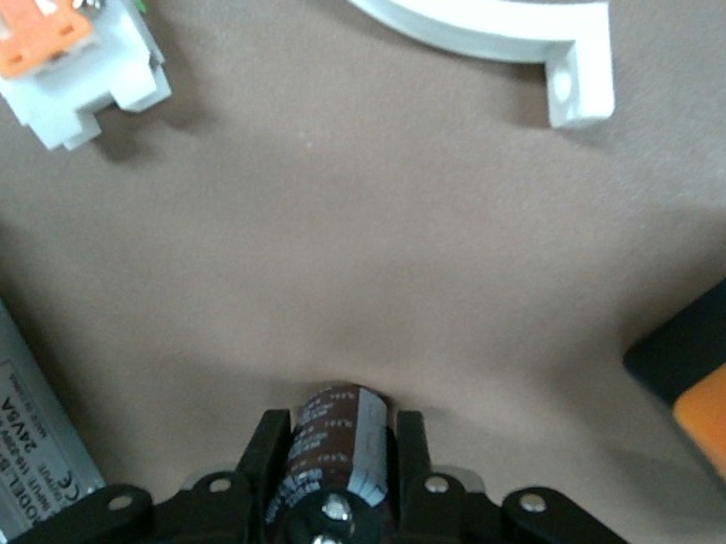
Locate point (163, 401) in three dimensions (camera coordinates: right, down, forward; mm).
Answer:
(-59, 38, 165)

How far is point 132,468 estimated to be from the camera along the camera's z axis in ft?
0.556

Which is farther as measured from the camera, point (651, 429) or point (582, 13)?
point (651, 429)

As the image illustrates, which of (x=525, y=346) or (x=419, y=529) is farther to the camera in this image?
(x=525, y=346)

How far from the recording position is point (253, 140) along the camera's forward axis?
0.489 feet

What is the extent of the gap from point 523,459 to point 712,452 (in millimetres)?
58

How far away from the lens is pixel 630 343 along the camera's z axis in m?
0.158

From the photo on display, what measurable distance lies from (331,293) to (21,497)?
9.3 cm

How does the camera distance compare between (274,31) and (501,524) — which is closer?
(501,524)

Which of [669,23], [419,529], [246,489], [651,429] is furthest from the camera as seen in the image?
[651,429]

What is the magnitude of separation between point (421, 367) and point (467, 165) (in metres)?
0.060

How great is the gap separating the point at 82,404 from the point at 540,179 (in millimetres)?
148

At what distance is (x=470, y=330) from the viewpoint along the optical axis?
0.158m

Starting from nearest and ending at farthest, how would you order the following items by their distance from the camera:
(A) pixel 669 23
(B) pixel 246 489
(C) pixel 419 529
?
(C) pixel 419 529 < (B) pixel 246 489 < (A) pixel 669 23

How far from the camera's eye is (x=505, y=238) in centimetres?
15.3

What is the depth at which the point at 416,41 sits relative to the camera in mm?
143

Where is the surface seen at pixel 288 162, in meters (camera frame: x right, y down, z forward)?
(-0.020, -0.030, 0.150)

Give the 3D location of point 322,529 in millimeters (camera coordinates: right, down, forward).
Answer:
(-9, 57, 123)

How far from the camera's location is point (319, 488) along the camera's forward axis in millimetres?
121

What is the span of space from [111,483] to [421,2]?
0.531ft

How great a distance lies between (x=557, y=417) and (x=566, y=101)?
91 millimetres

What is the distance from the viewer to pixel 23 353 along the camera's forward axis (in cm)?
15.8

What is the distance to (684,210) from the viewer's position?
0.149 meters
